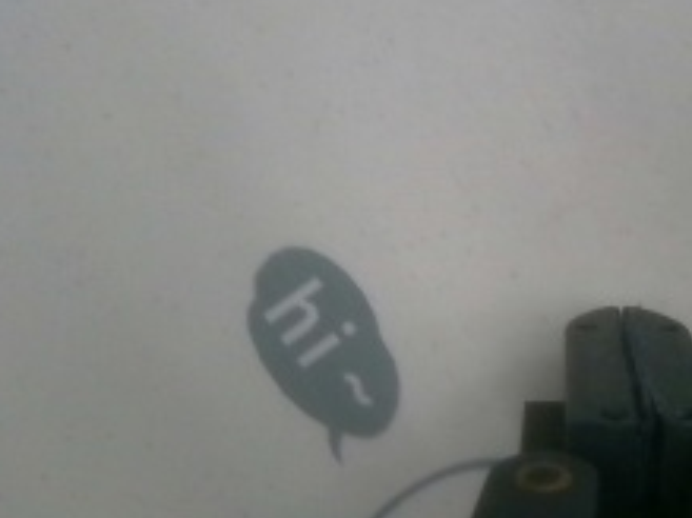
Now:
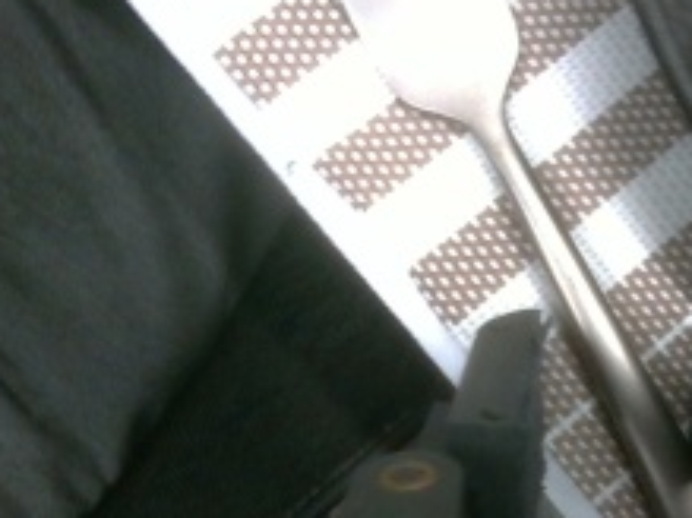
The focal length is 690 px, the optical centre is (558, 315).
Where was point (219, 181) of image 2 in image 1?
out of view
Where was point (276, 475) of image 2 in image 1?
out of view
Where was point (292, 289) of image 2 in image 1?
out of view
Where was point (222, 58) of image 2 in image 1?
out of view
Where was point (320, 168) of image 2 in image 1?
out of view
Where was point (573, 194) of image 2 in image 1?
out of view
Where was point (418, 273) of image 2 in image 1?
out of view
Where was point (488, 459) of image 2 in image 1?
on the gripper
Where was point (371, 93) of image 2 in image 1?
out of view
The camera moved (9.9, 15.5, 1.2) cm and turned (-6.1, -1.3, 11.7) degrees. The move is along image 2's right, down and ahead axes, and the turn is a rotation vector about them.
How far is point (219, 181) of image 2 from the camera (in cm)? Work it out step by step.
In image 1: out of view, so can't triangulate
Estimated depth ≈ 22.3 cm
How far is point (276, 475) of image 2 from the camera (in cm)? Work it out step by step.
In image 1: out of view, so can't triangulate
Estimated depth ≈ 25.4 cm
